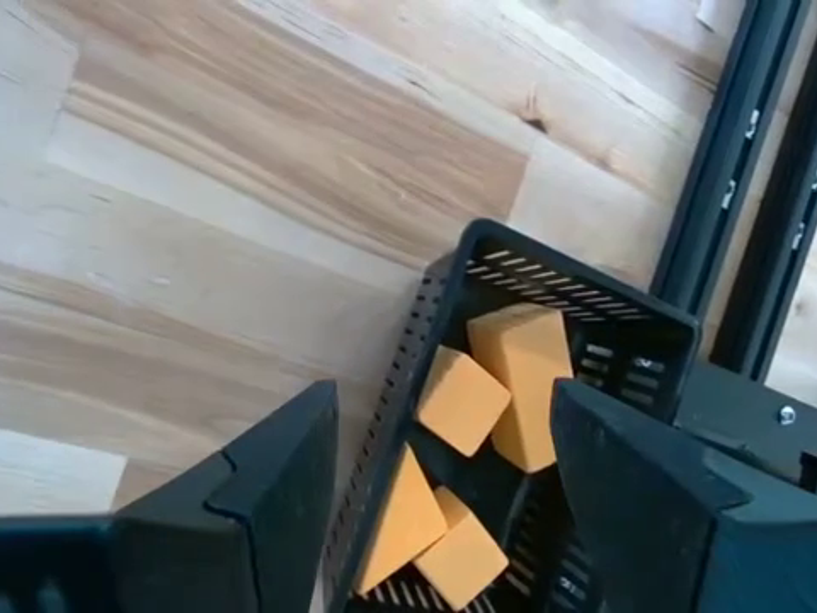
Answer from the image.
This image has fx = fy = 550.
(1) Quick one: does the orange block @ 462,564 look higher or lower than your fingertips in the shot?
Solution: lower
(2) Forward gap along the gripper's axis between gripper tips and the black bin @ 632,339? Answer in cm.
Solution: 12.5
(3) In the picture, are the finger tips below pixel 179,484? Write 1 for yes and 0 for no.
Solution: 0
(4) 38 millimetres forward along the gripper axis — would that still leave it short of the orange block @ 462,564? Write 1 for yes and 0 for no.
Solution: 1
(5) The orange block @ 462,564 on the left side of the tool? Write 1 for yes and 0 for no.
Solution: 0
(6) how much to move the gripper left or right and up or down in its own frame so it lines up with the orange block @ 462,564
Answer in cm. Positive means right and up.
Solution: (1.4, -11.3)
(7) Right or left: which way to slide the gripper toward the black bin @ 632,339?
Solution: right
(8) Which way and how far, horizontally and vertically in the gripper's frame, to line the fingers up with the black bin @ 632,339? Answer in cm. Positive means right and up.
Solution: (9.0, -4.1)
